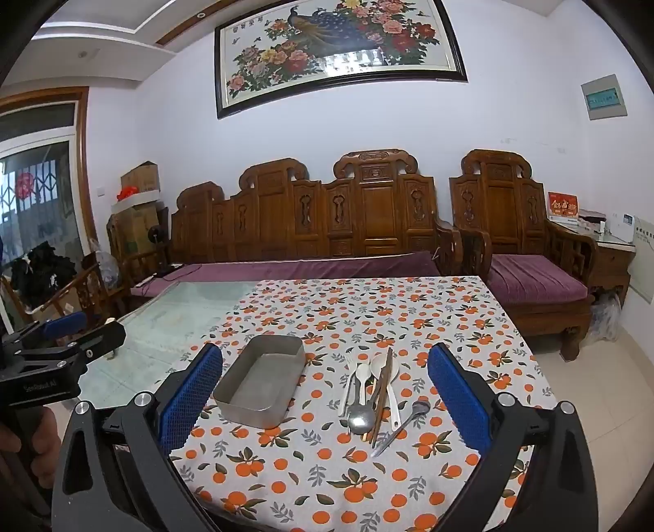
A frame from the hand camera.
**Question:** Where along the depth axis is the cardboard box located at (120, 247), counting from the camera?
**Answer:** 1592 millimetres.

